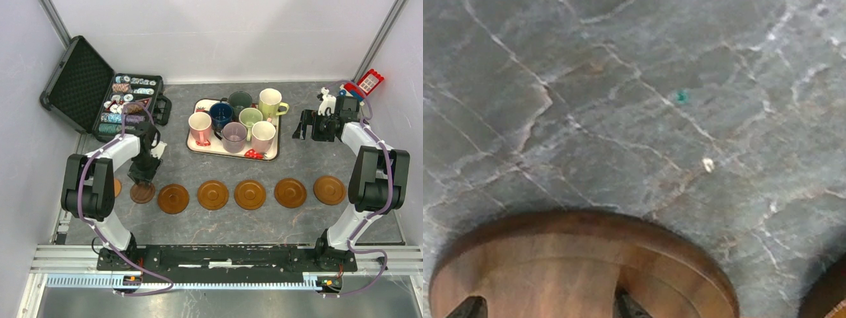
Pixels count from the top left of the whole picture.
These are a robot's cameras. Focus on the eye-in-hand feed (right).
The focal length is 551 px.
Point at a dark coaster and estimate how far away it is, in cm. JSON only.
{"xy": [554, 266], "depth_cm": 14.0}
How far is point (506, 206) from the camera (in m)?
0.134
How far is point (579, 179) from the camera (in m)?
0.125
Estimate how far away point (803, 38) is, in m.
0.093
